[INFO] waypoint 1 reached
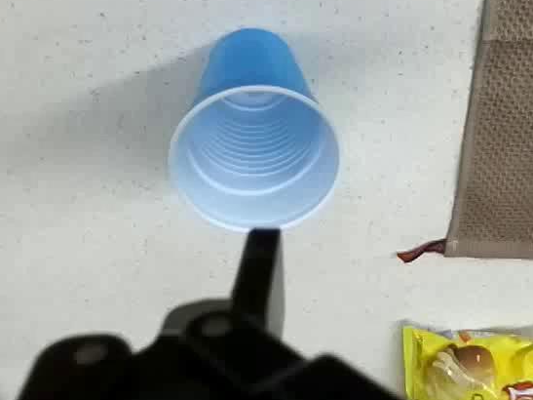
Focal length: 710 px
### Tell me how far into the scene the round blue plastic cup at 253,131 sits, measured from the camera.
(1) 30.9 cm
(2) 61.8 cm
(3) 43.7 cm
3

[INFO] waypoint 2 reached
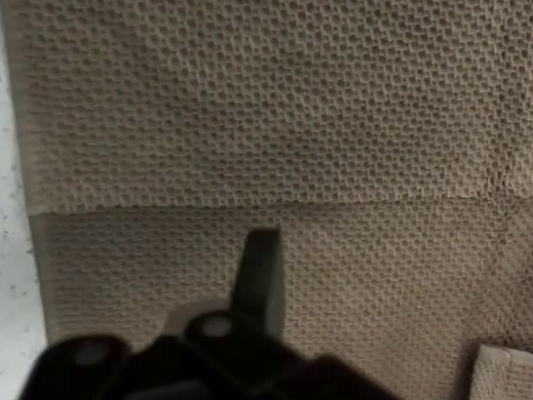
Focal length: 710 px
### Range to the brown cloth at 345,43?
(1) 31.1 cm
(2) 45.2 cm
1

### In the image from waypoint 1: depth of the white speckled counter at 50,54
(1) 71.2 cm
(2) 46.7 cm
2

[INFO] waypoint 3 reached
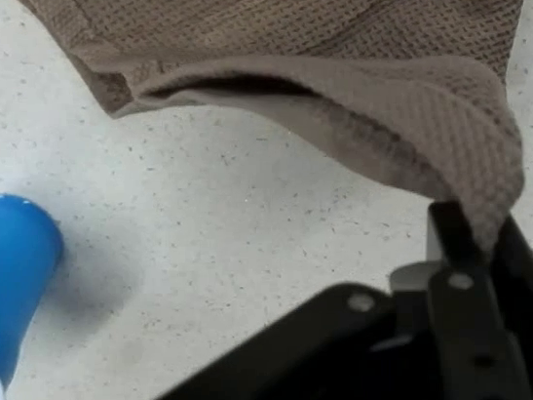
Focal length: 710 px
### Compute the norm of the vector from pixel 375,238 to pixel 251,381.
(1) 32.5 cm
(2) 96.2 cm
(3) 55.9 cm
1

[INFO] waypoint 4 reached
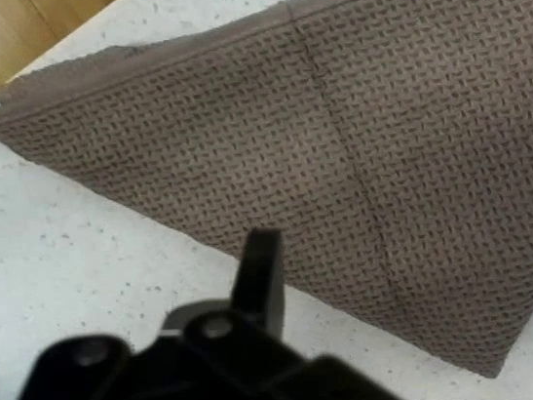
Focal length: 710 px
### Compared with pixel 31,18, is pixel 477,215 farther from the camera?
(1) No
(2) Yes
1

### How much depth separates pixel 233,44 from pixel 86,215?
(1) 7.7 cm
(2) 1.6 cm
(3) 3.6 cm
1

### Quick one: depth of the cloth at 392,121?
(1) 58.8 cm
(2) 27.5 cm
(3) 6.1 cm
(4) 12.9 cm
2

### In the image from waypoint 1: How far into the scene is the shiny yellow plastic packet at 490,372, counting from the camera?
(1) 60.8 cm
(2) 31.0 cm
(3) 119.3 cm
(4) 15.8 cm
1

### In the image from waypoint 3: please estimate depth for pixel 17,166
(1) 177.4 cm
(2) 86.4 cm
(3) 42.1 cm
3

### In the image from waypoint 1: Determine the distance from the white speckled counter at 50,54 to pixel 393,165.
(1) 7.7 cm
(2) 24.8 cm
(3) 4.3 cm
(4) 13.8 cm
2

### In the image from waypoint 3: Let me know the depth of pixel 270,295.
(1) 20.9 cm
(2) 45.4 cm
2

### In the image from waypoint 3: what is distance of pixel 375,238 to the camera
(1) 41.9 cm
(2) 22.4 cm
1

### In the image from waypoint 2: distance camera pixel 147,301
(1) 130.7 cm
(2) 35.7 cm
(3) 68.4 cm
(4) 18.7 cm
2

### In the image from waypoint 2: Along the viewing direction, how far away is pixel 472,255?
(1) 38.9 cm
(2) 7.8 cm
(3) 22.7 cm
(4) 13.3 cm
1

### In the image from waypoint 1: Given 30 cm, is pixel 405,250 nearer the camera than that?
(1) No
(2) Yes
1

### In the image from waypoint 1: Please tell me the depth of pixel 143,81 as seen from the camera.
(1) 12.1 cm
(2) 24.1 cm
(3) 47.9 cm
3

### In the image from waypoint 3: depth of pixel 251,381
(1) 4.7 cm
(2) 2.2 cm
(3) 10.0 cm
3

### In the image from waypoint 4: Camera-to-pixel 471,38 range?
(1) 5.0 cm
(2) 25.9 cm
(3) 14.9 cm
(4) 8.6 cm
2

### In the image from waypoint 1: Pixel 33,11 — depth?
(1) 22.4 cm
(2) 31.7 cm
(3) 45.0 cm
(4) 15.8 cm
3

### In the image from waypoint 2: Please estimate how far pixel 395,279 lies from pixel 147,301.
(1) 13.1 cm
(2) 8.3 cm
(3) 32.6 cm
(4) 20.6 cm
1

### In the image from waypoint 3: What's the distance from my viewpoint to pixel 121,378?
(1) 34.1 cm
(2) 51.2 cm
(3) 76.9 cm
2

